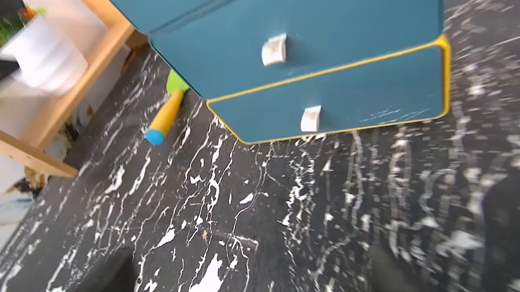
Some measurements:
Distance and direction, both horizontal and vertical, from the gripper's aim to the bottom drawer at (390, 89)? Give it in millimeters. right 100 mm and up 11 mm
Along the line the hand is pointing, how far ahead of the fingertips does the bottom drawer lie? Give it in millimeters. 120 mm
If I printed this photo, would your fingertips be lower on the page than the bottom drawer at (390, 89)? yes
